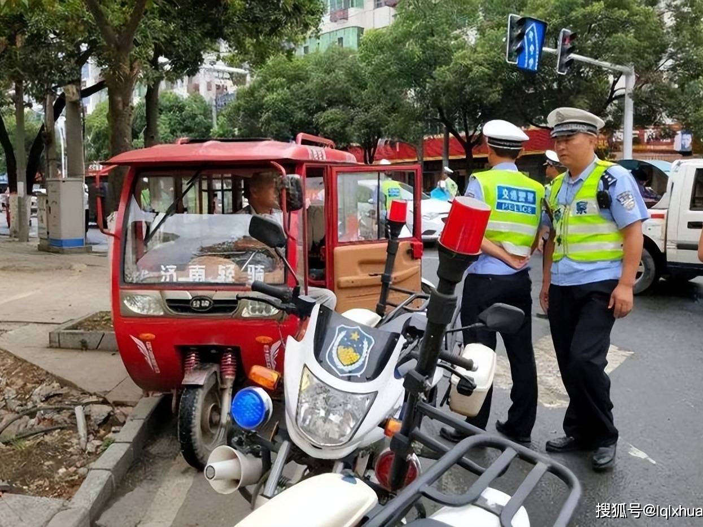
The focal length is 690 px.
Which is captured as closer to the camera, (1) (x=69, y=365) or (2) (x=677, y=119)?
(1) (x=69, y=365)

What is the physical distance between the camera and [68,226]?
14.6m

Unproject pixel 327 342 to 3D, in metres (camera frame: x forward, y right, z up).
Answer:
(2.59, -0.09, -0.30)

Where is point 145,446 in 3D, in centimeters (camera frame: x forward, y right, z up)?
(441, -132, -117)

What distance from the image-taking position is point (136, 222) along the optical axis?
425cm

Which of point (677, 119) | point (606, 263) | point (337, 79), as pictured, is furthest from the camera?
point (337, 79)

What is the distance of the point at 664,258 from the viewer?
894cm

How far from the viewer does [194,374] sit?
13.0 ft

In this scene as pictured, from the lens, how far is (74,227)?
14690 millimetres

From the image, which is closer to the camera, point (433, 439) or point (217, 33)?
point (433, 439)

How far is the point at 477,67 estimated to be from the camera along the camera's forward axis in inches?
733

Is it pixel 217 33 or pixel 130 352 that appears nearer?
pixel 130 352

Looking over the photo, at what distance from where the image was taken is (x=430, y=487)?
1746 mm

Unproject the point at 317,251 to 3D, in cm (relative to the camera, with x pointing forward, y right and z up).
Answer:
(583, -29, 10)

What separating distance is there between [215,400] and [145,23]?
331 inches

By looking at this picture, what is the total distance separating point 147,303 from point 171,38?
916cm

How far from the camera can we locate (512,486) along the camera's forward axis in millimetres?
3742

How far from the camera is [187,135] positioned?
124 ft

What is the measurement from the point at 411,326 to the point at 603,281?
1451 millimetres

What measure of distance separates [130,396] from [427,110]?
18655 millimetres

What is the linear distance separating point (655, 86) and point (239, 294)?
17.3m

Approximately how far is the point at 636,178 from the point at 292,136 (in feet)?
63.0

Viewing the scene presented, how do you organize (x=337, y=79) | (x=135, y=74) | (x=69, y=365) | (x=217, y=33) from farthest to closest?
(x=337, y=79) → (x=217, y=33) → (x=135, y=74) → (x=69, y=365)
